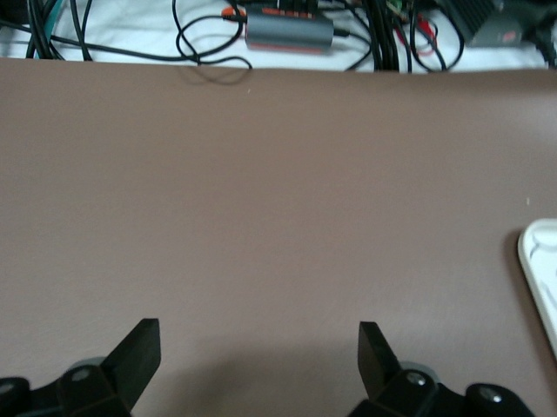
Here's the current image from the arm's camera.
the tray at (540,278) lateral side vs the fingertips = Right
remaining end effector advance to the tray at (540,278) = 12 cm
